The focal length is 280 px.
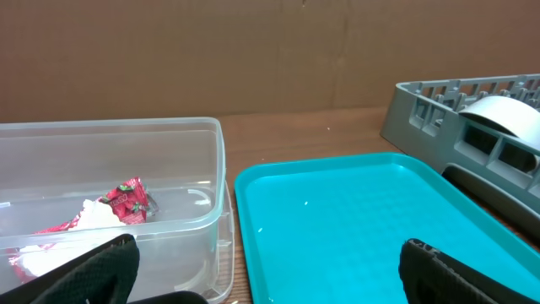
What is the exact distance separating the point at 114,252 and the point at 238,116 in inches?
21.39

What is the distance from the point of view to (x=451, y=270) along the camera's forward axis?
0.07m

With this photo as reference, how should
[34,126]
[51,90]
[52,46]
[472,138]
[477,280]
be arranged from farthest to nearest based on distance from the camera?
[51,90] → [52,46] → [472,138] → [34,126] → [477,280]

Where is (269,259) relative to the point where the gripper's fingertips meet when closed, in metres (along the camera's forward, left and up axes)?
(0.191, 0.000, -0.078)

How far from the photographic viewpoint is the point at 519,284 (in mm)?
271

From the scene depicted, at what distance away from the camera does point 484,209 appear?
369mm

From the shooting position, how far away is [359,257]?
29.3 cm

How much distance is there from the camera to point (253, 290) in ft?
0.81

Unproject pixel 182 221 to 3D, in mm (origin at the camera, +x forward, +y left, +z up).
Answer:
(193, 62, -48)

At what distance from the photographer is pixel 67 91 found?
53.1 cm

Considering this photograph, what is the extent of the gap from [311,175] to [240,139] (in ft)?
0.55

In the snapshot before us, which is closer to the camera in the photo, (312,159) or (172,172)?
(172,172)

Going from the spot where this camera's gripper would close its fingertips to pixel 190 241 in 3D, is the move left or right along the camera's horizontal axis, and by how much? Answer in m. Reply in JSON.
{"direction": "left", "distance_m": 0.057}

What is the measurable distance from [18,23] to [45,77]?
9.2 cm

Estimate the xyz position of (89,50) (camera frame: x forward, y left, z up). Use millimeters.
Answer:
(504, 336, 190)

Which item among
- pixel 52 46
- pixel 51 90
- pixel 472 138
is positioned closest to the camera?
pixel 472 138

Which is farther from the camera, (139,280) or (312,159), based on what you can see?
(312,159)

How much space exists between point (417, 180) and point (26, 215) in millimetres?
527

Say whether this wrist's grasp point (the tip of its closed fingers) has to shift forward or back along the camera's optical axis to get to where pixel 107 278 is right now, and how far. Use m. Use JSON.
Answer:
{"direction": "back", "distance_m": 0.018}

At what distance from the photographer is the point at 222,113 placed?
61.7cm

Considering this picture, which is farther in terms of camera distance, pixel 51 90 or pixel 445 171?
pixel 51 90

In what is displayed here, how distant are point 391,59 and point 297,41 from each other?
0.791ft

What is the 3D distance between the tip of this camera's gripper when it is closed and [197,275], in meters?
0.16

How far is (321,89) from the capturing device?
63.9 cm

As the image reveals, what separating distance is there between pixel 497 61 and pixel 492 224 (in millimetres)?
610

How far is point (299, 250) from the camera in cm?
29.9

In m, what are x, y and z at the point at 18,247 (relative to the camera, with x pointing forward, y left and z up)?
(0.175, 0.163, -0.061)
